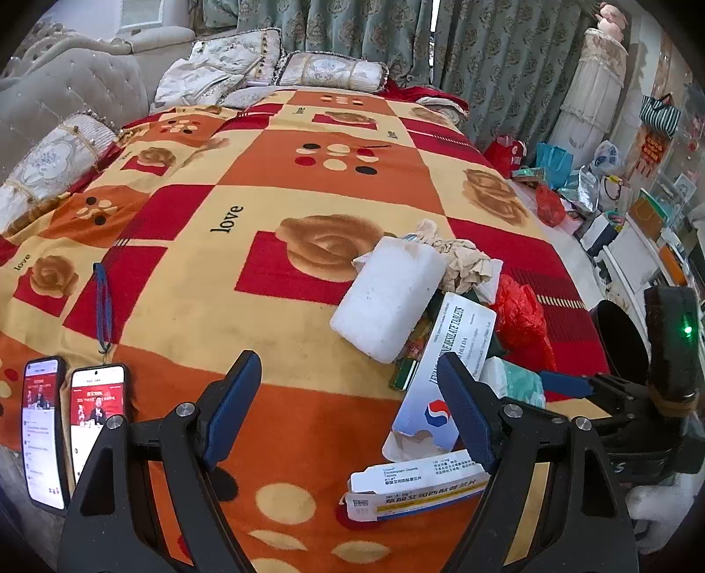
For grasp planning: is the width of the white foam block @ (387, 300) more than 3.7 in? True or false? false
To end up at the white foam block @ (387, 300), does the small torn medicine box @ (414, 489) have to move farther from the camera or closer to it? farther
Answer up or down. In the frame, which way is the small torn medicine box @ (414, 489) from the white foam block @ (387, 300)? down
